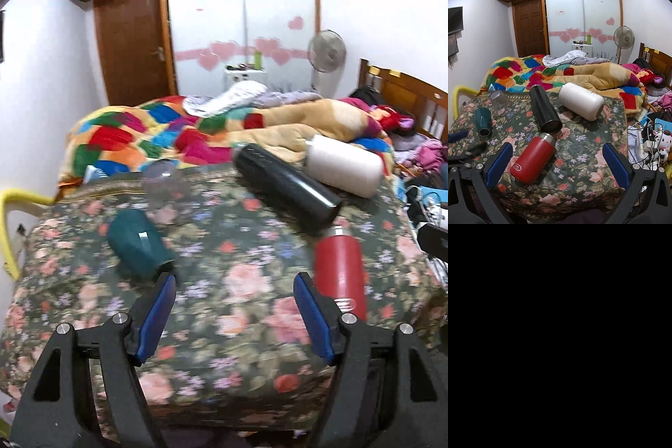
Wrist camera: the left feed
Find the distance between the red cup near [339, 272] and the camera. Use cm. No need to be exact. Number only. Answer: 18
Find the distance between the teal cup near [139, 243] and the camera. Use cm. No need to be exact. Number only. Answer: 23
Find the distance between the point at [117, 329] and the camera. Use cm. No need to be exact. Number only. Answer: 7
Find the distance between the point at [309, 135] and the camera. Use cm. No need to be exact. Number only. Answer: 61
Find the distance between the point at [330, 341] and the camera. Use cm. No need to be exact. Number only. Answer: 6
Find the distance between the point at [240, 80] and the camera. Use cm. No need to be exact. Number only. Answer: 146
